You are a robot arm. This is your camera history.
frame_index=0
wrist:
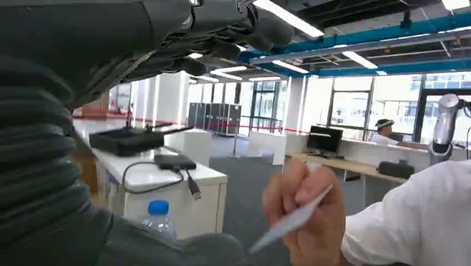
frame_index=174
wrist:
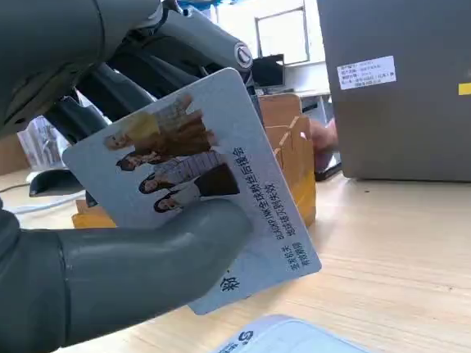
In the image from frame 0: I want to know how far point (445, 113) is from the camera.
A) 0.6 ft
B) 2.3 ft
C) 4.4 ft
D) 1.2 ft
C) 4.4 ft
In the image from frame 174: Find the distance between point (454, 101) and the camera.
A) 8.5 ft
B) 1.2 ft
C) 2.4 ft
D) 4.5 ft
B) 1.2 ft
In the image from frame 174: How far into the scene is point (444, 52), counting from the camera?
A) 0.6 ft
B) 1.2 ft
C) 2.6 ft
B) 1.2 ft
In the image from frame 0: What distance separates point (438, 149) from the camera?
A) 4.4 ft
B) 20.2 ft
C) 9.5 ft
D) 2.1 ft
A) 4.4 ft
